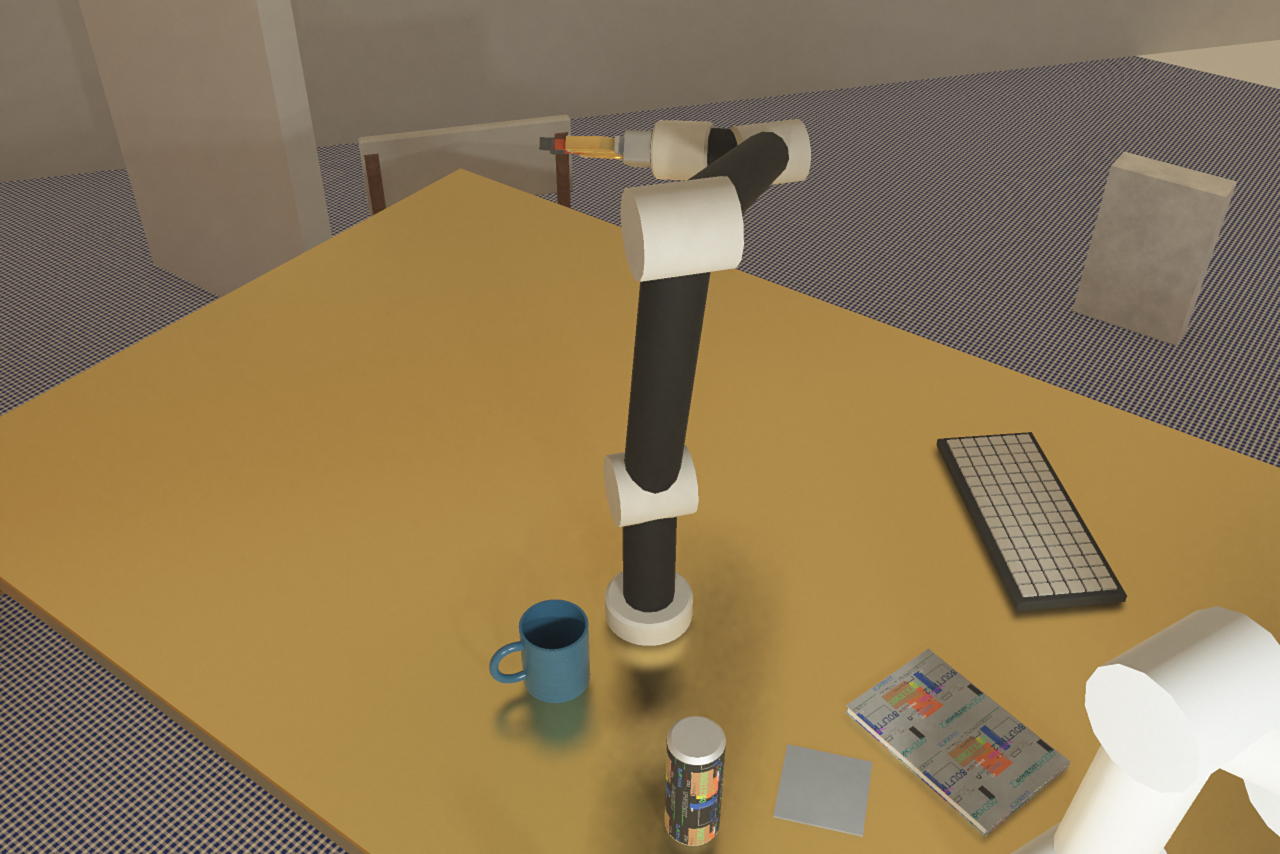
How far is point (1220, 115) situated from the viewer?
14.688 feet

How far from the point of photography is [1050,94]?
4621mm

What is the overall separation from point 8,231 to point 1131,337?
11.036ft

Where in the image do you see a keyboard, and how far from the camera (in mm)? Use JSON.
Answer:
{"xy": [1029, 523], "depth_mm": 1479}

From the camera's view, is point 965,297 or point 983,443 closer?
point 983,443

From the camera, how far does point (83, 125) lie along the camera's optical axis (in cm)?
399.9

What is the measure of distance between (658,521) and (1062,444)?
2.174 ft

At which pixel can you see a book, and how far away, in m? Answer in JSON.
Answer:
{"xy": [957, 740], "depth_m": 1.236}

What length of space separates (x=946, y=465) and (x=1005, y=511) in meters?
0.116

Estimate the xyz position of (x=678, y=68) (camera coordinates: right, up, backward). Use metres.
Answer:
(0.140, 1.306, -4.431)

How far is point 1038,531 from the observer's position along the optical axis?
1472mm

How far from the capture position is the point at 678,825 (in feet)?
3.725

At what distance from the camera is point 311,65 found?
13.372 ft

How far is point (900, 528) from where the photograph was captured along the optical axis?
4.909ft

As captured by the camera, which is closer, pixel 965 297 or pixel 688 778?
pixel 688 778

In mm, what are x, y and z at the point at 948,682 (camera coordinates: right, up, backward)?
(328, -272, -1294)

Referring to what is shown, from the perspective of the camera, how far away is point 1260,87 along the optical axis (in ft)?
15.347

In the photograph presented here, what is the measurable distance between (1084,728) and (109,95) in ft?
9.926
